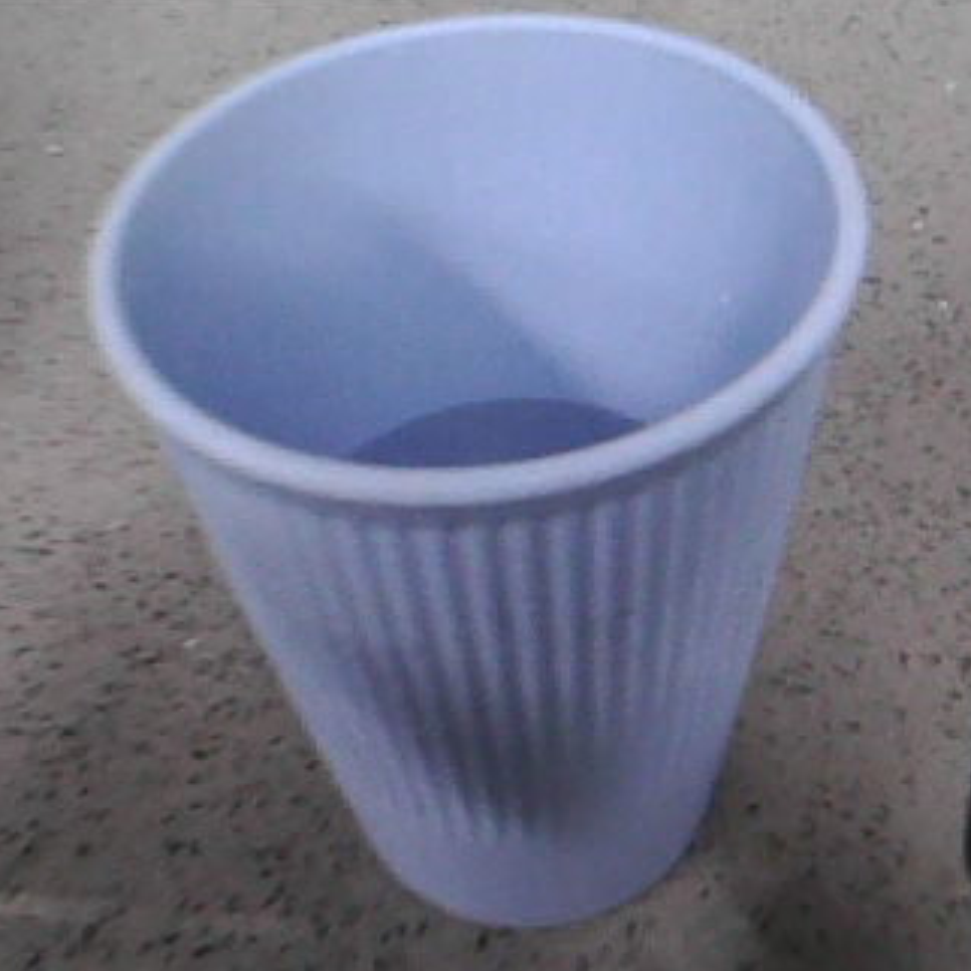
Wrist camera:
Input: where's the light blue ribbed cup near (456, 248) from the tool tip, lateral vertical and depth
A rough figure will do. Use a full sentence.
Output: My fingers reach the light blue ribbed cup near (456, 248) once I move 0.00 meters to the left, 0.02 meters up and 0.09 meters forward.
